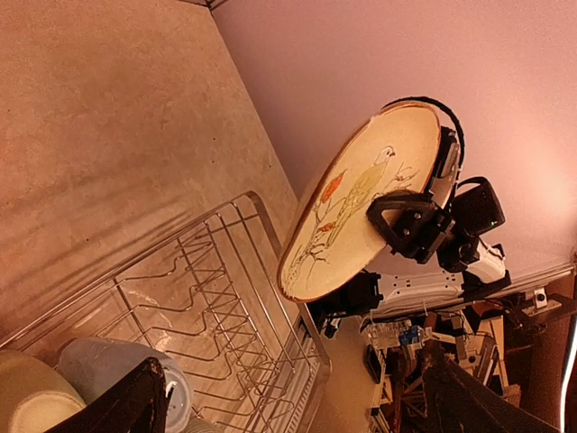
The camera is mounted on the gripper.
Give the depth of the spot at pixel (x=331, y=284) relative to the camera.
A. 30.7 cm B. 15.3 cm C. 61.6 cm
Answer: A
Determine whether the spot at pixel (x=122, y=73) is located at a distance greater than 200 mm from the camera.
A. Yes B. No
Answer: A
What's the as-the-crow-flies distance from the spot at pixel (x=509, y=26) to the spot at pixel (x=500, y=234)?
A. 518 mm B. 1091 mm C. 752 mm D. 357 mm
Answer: A
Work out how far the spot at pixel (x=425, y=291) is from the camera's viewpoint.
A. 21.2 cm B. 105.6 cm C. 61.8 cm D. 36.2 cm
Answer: C
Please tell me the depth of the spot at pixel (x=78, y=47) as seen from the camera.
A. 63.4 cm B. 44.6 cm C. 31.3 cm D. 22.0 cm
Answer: C
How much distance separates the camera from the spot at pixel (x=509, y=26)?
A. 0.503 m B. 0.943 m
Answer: A
